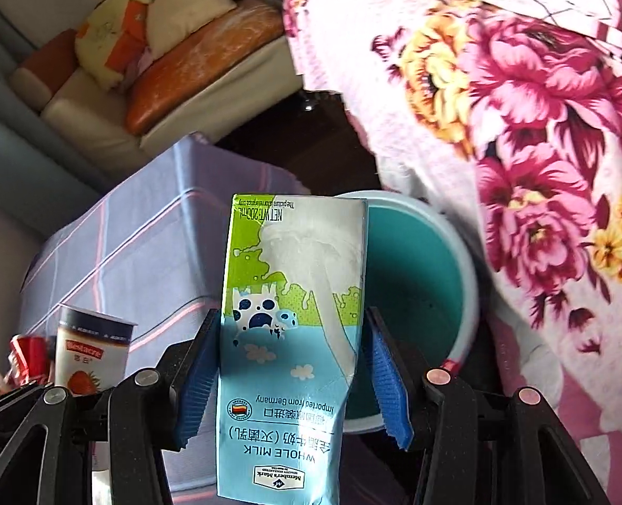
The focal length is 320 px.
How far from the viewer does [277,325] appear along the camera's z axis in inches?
4.19

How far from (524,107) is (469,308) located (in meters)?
0.156

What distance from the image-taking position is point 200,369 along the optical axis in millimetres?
87

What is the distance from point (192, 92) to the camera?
2.909 ft

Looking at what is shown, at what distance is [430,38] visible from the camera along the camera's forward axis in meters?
0.223

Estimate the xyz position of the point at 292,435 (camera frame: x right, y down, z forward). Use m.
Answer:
(-0.005, 0.063, 0.099)

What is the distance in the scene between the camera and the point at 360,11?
0.980 feet

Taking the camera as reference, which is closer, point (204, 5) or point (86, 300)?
point (86, 300)

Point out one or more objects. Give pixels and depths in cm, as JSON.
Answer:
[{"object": "dented milk carton", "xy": [293, 343], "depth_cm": 10.5}]

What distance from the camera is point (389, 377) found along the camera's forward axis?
0.087 meters

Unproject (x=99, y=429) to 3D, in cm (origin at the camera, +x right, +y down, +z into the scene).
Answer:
(-5.4, 4.8, 6.2)

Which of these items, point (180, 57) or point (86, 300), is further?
point (180, 57)

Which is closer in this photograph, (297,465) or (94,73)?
(297,465)

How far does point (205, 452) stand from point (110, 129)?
105.2 centimetres

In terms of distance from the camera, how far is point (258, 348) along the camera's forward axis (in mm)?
106

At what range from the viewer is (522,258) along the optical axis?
0.676 feet

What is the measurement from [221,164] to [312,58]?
0.781 ft

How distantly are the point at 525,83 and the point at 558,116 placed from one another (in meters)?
0.033
